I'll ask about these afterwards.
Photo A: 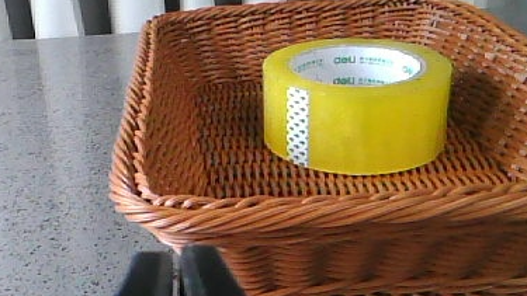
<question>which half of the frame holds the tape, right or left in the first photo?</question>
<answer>right</answer>
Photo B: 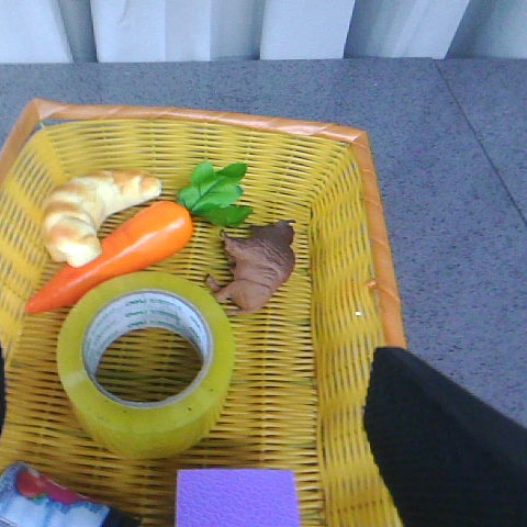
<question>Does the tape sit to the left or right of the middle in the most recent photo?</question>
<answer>left</answer>
